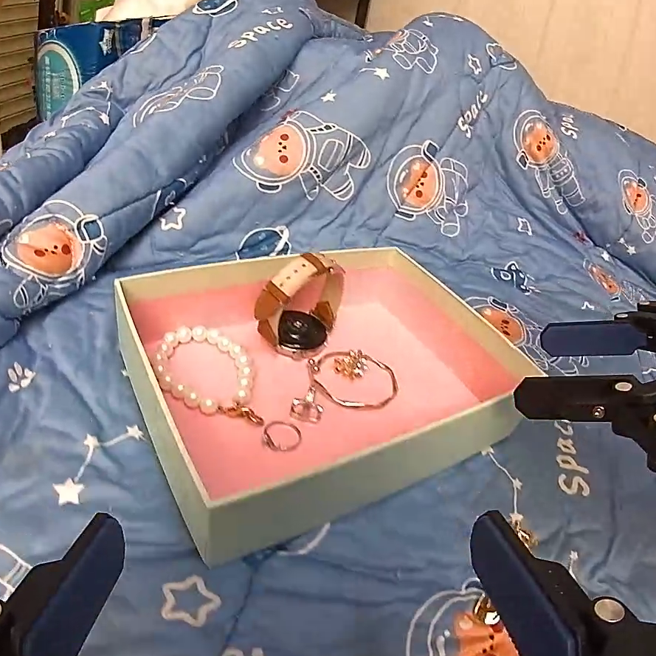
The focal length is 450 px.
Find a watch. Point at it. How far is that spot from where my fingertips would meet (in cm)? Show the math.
Where the fingertips would meet: pixel (293, 505), depth ≈ 13.1 cm
Watch: pixel (294, 332), depth ≈ 27.8 cm
Ahead = object depth - fingertip depth = 27.8 - 13.1 = 14.7 cm
Right of the fingertips ≈ 0.0 cm
Down from the fingertips ≈ -6.9 cm
Total distance = √(ahead² + right² + down²) = √(14.7² + 0.0² + (-6.9)²) = 16.2 cm
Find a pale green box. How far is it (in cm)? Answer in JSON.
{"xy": [240, 525], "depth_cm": 15.6}
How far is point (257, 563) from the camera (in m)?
0.18
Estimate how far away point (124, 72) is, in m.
0.33
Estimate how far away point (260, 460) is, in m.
0.22
